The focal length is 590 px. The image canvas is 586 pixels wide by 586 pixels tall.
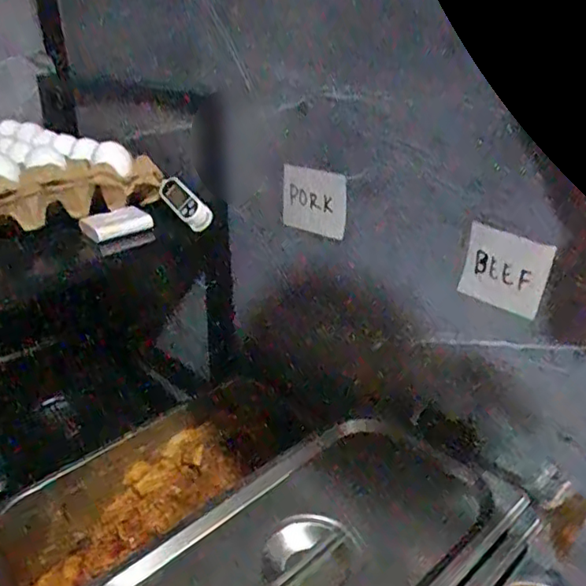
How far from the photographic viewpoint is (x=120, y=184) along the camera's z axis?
0.604 m

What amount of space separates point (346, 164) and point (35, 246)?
11.47 inches

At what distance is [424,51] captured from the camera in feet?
1.372

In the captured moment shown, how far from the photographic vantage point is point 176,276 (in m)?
0.614

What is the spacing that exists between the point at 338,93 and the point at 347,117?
20mm

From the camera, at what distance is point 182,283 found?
623 mm

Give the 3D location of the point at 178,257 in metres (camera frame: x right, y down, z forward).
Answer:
(-0.119, -0.037, 0.607)

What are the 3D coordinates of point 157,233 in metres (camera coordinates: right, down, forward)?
(-0.136, -0.060, 0.588)

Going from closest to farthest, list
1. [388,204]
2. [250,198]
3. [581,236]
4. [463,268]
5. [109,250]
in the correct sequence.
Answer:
[581,236], [463,268], [388,204], [109,250], [250,198]

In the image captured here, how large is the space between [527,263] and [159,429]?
0.414 meters

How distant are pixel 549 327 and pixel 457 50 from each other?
0.203m

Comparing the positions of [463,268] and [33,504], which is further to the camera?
[33,504]

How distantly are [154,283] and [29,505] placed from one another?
24.0cm

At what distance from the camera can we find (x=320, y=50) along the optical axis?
0.471 metres

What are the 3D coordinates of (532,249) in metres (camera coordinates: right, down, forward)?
(0.158, -0.029, 0.387)

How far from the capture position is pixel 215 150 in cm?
65.1

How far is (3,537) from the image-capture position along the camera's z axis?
1.799ft

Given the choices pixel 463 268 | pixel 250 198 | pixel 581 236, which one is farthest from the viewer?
pixel 250 198

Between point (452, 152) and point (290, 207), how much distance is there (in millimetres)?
168

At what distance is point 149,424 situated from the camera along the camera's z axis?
0.621 meters

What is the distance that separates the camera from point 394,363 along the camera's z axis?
51.4 centimetres

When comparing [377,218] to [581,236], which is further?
[377,218]
